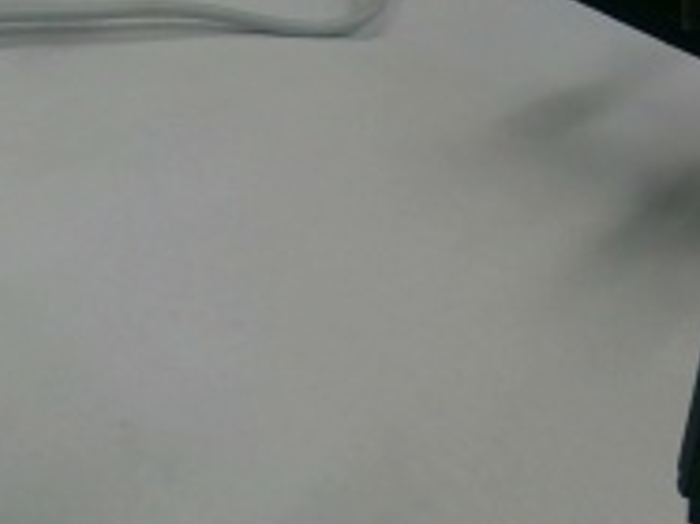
how far away is the point at (589, 402) from the camera in this shot
Round it. -> about 26 centimeters
Range to the point at (301, 20)? Round it. -> about 40 centimeters
camera distance: the point at (252, 1) less than the point at (35, 323)? Answer yes or no. -> no
how about the point at (226, 349), is it farther than 12 centimeters from the camera
Answer yes or no. -> yes
Length of the straight line joining the point at (35, 323) and the point at (301, 20)? Round it. -> about 24 centimeters
How far off is the point at (162, 286) from whoever took this picture? Round it. -> about 23 centimeters
